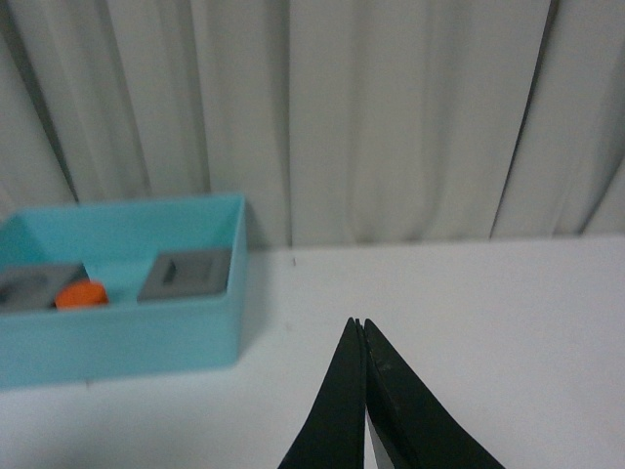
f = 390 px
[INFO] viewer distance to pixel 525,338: 0.452 m
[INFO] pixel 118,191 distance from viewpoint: 0.556 m
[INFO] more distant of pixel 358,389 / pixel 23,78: pixel 23,78
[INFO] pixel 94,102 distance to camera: 0.480 m
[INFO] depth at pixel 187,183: 0.553 m
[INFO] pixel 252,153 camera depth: 0.532 m
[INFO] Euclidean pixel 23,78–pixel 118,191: 0.175 m
